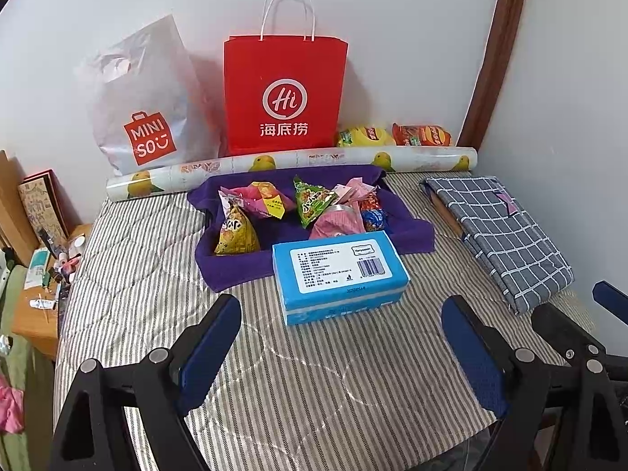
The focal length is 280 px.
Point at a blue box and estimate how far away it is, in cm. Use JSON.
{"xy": [324, 278], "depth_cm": 31.3}
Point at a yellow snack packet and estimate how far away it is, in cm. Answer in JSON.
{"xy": [239, 237], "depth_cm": 34.6}
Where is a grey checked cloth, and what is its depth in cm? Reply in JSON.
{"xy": [503, 237], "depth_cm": 47.1}
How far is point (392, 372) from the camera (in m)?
0.292
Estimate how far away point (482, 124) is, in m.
0.747
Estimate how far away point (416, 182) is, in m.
0.617
